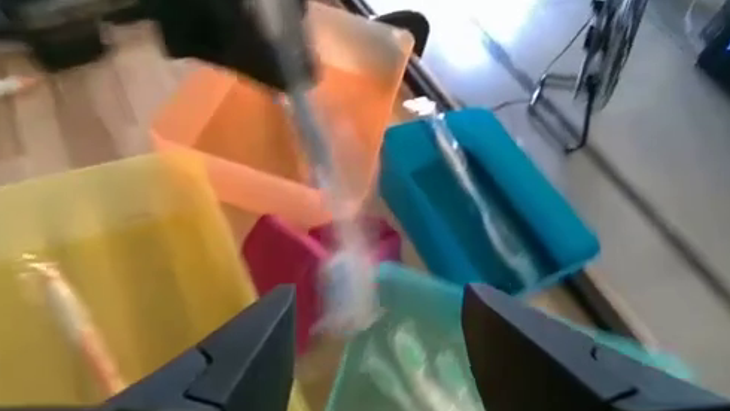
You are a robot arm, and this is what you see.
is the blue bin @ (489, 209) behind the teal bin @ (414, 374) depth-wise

Yes

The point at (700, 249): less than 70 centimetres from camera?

No

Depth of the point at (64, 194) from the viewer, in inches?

I'd say 13.7 inches.

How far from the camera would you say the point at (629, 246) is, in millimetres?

About 1689 millimetres from the camera.

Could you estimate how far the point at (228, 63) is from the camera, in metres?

Approximately 0.223 metres.

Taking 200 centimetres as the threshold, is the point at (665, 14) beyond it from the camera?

Yes

